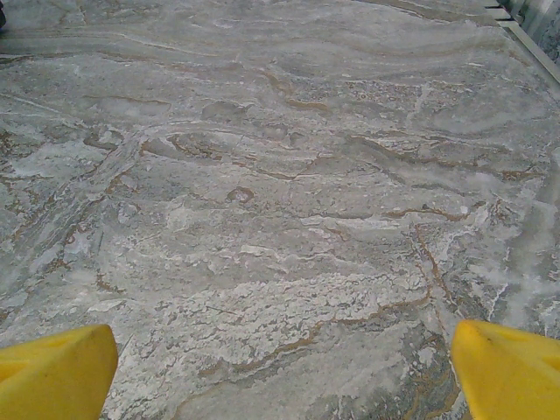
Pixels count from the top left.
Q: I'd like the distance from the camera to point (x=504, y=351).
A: 7.4 cm
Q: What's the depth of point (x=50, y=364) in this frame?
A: 7.0 cm
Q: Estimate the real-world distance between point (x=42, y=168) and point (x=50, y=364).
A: 17.7 cm
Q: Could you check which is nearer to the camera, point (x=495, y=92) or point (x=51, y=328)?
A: Point (x=51, y=328)
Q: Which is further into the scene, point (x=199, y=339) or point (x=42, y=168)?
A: Point (x=42, y=168)
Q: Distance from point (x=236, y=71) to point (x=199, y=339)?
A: 20.5 cm
